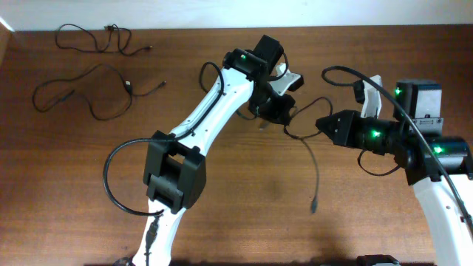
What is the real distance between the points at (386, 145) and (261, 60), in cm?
26.2
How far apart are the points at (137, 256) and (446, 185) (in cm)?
55.0
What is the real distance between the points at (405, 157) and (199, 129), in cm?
30.7
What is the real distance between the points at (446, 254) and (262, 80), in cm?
39.1
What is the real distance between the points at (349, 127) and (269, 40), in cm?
24.7
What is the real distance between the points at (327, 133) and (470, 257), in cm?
31.2
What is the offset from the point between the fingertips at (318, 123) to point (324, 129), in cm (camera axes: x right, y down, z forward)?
0.8, 1.4, -2.2
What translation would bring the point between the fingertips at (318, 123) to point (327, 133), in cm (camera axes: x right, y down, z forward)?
1.0, 2.1, -2.9
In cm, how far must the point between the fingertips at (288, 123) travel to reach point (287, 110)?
4.9
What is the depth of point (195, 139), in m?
0.530
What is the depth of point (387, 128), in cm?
56.6
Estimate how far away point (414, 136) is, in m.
0.510
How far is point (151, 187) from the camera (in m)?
0.569
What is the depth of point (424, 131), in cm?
50.8
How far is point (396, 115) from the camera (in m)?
0.540
